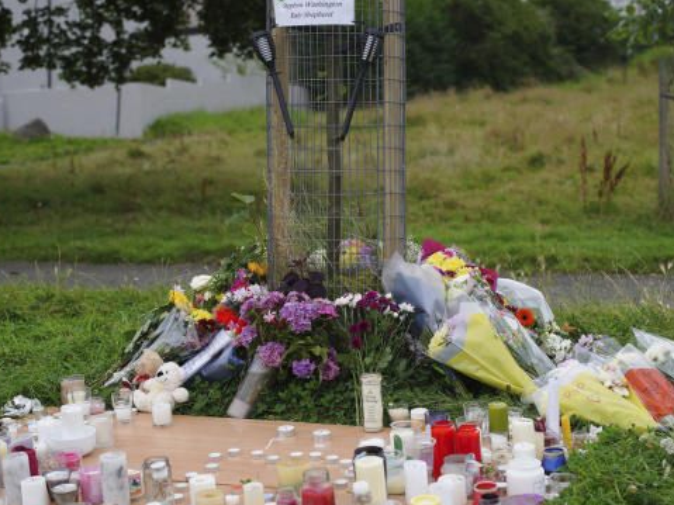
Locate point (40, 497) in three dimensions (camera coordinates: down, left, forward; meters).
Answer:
(0.90, 1.09, 3.49)

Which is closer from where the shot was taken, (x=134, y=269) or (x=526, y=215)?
(x=134, y=269)

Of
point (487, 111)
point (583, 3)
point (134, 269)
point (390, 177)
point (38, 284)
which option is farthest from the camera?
point (583, 3)

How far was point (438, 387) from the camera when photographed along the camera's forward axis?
477 centimetres

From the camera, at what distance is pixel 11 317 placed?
21.5 ft

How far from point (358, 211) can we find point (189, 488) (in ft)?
6.84

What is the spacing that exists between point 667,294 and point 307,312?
3.39 meters

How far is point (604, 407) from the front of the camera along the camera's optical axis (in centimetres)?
411

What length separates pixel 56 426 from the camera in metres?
4.10

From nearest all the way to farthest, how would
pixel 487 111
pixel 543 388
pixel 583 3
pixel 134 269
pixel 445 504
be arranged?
pixel 445 504
pixel 543 388
pixel 134 269
pixel 487 111
pixel 583 3

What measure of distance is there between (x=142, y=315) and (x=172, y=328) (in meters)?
1.16

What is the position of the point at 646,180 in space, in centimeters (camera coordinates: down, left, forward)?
(-96, -411, 1284)

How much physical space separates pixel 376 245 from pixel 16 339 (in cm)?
236

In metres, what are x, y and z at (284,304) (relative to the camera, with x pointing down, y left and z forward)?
(0.26, 0.26, 4.78)

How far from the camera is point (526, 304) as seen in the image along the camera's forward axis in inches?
213

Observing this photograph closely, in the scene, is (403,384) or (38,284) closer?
(403,384)

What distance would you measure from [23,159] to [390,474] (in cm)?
1803

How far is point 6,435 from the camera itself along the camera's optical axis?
4255 millimetres

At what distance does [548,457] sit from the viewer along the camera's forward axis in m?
3.70

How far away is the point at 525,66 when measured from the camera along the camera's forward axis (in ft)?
101

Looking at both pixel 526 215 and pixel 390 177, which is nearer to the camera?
pixel 390 177

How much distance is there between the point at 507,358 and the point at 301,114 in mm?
1723

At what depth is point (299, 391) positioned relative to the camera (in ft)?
15.2
